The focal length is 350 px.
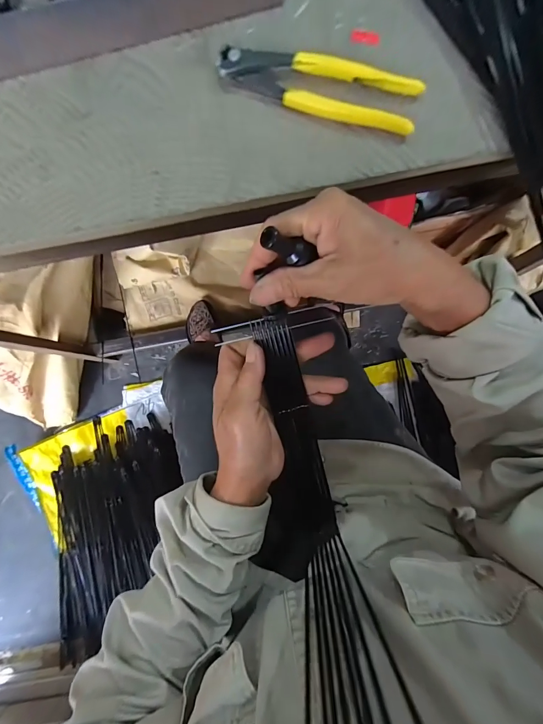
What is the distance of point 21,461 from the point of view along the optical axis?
103.6cm

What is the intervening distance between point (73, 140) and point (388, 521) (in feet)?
1.54

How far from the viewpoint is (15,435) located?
3.485 ft

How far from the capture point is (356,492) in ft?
1.37

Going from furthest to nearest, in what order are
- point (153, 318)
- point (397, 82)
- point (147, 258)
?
point (153, 318)
point (147, 258)
point (397, 82)

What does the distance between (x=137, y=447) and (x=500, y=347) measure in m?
0.92

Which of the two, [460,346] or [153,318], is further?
[153,318]

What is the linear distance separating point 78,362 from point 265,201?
894mm

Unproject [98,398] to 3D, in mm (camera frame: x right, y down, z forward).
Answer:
(-543, 114, 1093)

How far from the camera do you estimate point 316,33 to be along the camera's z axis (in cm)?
29.8

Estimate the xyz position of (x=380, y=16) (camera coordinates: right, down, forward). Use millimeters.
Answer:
(92, -292, 295)

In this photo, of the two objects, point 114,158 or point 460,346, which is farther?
point 114,158

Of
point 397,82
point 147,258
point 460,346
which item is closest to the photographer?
point 460,346

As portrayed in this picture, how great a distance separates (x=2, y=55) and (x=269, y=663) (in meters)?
0.49

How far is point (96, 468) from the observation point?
3.221ft

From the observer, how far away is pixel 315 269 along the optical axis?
20.9cm

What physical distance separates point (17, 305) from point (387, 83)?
2.403ft

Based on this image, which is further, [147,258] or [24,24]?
[147,258]

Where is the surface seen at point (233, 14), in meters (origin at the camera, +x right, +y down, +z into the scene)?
(-0.033, -0.301, 0.301)

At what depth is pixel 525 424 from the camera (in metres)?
0.25

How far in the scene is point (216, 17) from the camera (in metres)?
0.30

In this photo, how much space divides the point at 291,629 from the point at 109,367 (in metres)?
1.03

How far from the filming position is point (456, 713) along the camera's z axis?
14.7 cm
